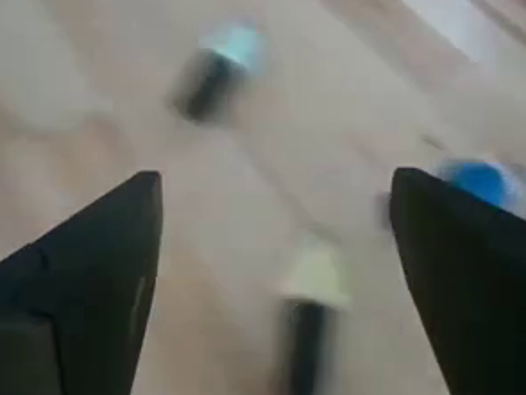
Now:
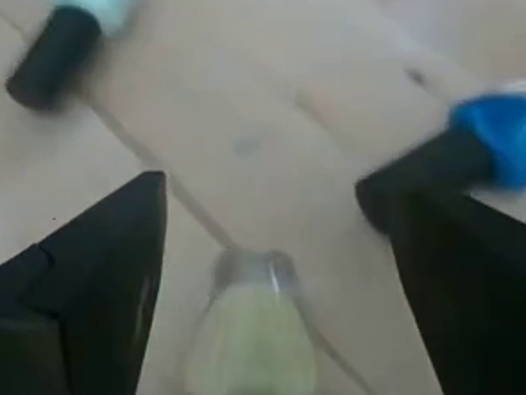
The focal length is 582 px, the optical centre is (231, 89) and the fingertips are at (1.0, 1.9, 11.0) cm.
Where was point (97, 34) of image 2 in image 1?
[232, 78]
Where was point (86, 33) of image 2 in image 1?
[222, 74]
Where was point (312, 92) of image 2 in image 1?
[367, 139]
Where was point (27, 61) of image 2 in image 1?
[189, 88]
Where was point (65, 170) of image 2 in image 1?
[206, 163]
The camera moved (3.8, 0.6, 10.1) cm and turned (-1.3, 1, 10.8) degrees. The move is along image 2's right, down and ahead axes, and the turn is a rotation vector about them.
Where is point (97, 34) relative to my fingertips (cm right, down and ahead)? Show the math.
Same point in image 1: (232, 78)
Lens distortion: small
With the camera's turn undone = (232, 78) rotated by (1.3, -1, -10.8) degrees = (219, 66)
Parallax in x = 219 - 97 = 122 px
Pixels from centre = 219 - 231 = -12 px
Depth = (focal length · move right - pixels from centre · move ahead) / parallax = (582 · 3.8 - (-12) · 10.1) / 122 = (2211.6 - (-121.2)) / 122 = 2332.8 / 122 = 19.1 cm
Right of the camera = (x - centre x) · depth / focal length = (97 - 231) · 19.1 / 582 = -4.4 cm
Down from the camera = (y - centre y) · depth / focal length = (34 - 89) · 19.1 / 582 = -1.8 cm
From the fingertips = (right, down, depth) - fingertips = (-4.4, -1.8, 19.1) - (1.0, 1.9, 11.0) = (-5.4, -3.7, 8.1) cm
Would closing now pinch that exact spot? no
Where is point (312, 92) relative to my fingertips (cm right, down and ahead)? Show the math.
Same point in image 1: (367, 139)
Lens distortion: small
With the camera's turn undone = (367, 139) rotated by (1.3, -1, -10.8) degrees = (362, 100)
Parallax in x = 362 - 312 = 50 px
Pixels from centre = 362 - 231 = 131 px
Depth = (focal length · move right - pixels from centre · move ahead) / parallax = (582 · 3.8 - 131 · 10.1) / 50 = (2211.6 - 1323.1) / 50 = 888.5 / 50 = 17.8 cm
Right of the camera = (x - centre x) · depth / focal length = (312 - 231) · 17.8 / 582 = 2.5 cm
Down from the camera = (y - centre y) · depth / focal length = (92 - 89) · 17.8 / 582 = 0.1 cm
From the fingertips = (right, down, depth) - fingertips = (2.5, 0.1, 17.8) - (1.0, 1.9, 11.0) = (1.5, -1.8, 6.8) cm
Would closing now pinch that exact spot? no
